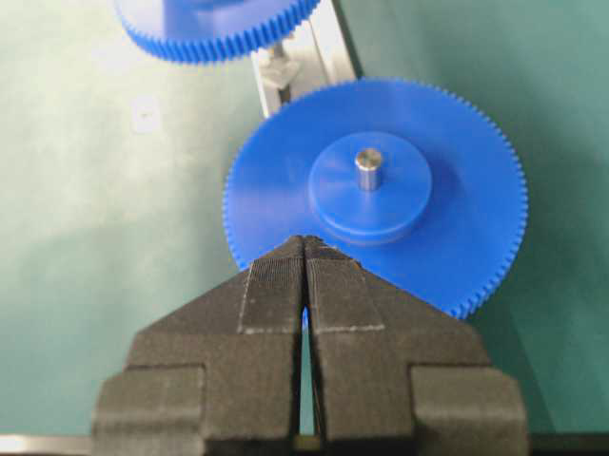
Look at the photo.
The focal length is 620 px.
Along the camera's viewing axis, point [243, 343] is 9.2 cm out.
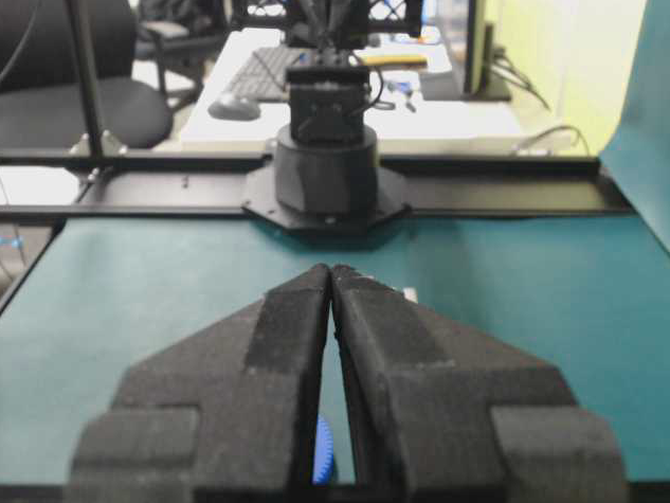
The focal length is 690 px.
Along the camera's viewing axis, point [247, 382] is 9.0 cm out.
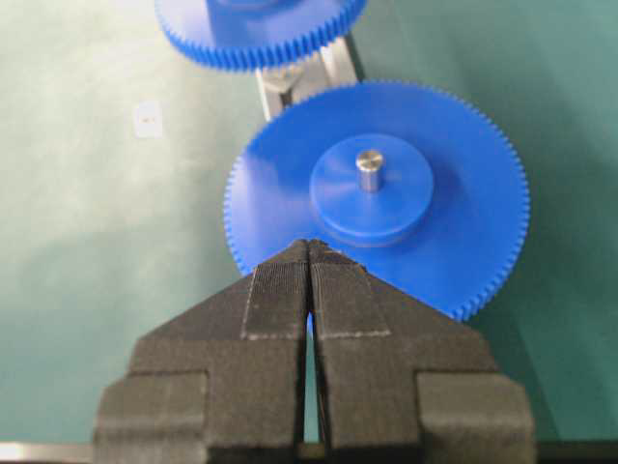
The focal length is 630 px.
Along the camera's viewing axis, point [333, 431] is 8.0 cm out.
